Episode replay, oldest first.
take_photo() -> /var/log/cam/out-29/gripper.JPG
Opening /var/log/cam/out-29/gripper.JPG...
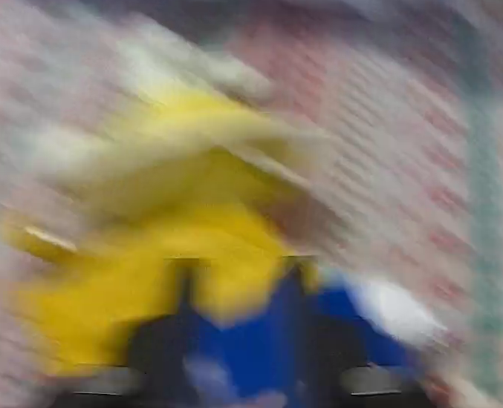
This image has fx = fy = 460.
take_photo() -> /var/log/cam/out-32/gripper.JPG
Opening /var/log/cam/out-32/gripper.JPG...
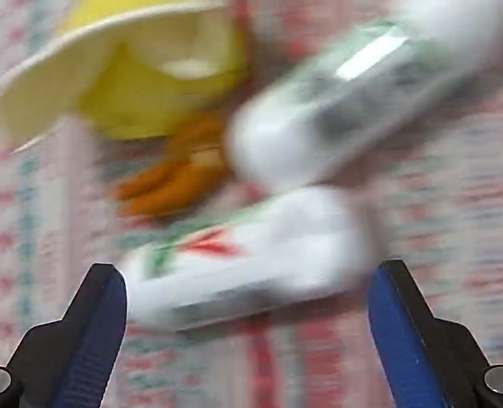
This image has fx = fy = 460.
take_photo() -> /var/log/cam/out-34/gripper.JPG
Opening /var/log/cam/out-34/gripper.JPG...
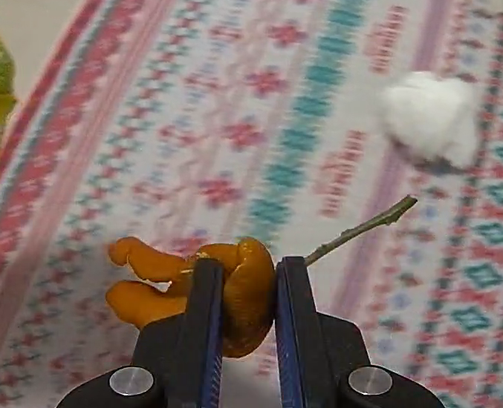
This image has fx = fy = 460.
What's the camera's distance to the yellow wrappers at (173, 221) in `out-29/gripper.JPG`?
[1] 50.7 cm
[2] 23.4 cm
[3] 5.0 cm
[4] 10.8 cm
2

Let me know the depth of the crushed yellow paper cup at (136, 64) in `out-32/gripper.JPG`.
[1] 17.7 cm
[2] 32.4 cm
1

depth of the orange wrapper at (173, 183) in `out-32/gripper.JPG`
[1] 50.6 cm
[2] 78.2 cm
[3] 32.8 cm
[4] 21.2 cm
4

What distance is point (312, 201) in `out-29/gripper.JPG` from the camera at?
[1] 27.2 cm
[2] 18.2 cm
1

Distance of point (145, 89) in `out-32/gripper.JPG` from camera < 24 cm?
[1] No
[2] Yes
2

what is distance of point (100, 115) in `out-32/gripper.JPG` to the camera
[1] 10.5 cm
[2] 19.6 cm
2

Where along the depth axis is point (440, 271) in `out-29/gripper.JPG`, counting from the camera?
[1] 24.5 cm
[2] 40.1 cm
1

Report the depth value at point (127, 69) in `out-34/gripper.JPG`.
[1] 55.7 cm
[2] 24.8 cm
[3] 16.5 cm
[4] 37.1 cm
2

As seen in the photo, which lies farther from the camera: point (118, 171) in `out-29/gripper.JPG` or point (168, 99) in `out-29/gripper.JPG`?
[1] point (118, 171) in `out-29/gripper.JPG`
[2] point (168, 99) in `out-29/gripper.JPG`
2

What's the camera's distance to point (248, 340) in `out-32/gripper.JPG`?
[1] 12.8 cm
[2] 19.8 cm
2

